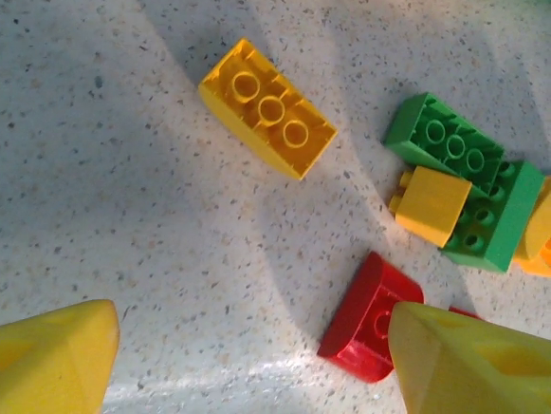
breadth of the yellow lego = 1.4 in
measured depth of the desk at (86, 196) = 6.5 in
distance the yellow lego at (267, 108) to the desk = 3.6 in
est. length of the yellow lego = 2.5 in
